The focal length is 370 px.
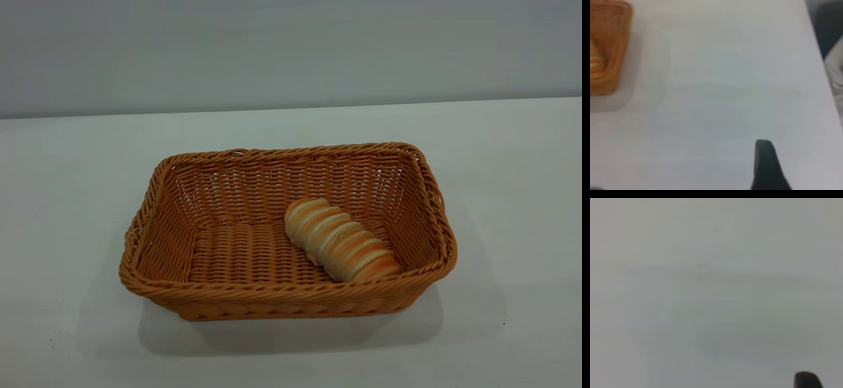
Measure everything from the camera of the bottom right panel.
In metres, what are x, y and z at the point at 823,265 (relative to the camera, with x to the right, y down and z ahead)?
(0.146, -0.038, 0.502)

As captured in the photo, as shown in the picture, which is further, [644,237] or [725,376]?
[644,237]

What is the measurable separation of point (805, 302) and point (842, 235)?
0.128 m

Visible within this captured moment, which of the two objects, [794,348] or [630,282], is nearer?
[794,348]

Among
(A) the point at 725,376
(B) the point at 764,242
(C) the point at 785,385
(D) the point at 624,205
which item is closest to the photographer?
(C) the point at 785,385

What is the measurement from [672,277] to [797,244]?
0.590ft

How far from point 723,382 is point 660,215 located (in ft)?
0.870

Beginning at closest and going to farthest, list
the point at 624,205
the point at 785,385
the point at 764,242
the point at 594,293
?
the point at 785,385 < the point at 594,293 < the point at 764,242 < the point at 624,205

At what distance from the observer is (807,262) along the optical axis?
50.5 cm

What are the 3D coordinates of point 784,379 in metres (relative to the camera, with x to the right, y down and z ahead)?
(0.022, 0.028, 0.116)

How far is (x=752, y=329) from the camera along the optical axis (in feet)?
1.496

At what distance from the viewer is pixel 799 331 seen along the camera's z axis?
1.484ft

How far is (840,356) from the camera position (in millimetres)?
433

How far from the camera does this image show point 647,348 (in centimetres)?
45.1

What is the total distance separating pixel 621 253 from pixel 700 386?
0.217 meters

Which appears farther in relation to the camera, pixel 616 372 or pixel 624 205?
pixel 624 205

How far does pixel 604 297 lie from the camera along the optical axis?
48.9cm

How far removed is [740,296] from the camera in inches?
18.95

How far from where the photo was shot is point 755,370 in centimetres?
42.9

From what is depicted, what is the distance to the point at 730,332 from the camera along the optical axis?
456 mm

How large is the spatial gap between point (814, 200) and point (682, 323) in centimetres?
27.9

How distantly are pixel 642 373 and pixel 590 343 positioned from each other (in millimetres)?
75

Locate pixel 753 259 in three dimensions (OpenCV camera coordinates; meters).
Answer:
(0.052, -0.046, 0.511)
